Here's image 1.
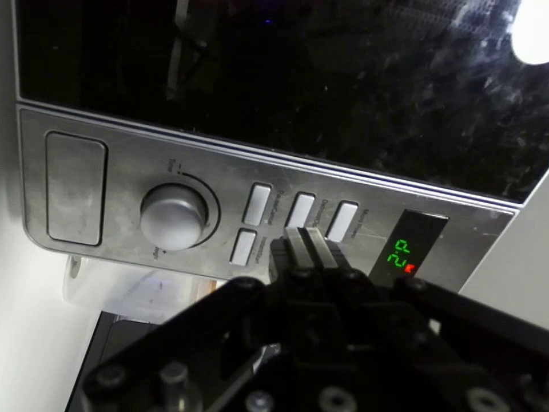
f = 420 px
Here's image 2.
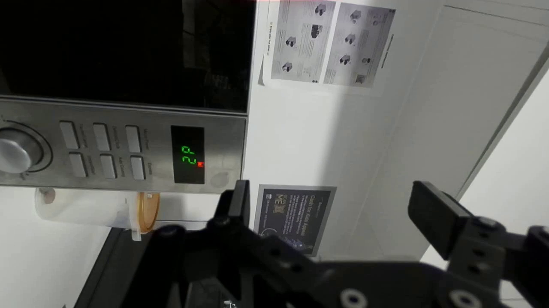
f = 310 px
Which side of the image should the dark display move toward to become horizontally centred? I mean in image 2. Right.
